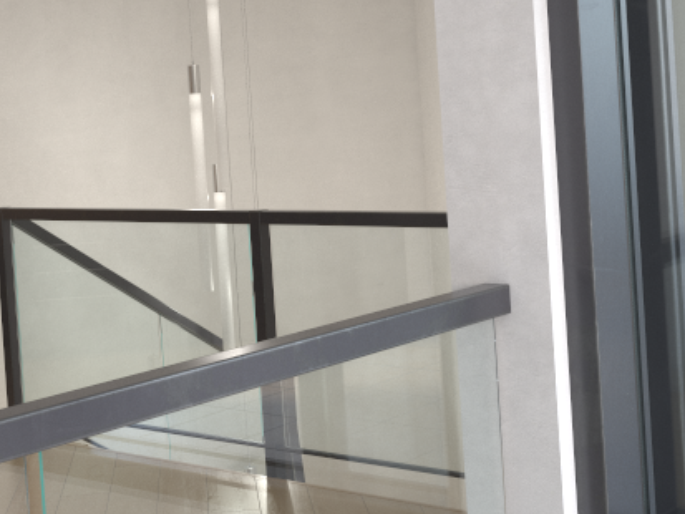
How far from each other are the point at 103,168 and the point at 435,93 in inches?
76.3

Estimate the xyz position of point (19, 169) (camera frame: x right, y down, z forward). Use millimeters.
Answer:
(-1710, -459, 7713)

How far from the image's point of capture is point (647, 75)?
2.50 m

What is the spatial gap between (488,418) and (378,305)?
2669 mm

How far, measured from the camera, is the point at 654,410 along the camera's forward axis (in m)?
2.59

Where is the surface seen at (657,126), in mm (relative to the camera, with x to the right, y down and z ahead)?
(534, -222, 2506)

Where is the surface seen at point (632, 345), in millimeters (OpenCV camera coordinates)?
(501, 151, 2589)

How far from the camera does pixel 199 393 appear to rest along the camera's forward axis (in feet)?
6.43

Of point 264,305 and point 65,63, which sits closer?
point 264,305

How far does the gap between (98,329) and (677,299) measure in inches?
156

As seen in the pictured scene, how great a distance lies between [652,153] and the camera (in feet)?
8.27

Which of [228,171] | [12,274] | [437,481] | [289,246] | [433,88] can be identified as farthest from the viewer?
[433,88]

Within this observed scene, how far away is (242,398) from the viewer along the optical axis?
2.06 m

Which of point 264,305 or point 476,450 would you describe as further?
point 264,305

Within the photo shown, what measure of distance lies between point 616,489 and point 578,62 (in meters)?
0.73

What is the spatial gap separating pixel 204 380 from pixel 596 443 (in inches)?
33.0

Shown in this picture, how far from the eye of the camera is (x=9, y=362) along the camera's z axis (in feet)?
21.4

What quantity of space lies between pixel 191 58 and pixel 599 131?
6.41 metres

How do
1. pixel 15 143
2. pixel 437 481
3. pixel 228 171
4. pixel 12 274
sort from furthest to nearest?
pixel 15 143
pixel 228 171
pixel 12 274
pixel 437 481

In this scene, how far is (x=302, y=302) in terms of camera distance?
5422 mm

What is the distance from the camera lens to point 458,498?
2.47 m

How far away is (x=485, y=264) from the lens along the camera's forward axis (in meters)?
2.56
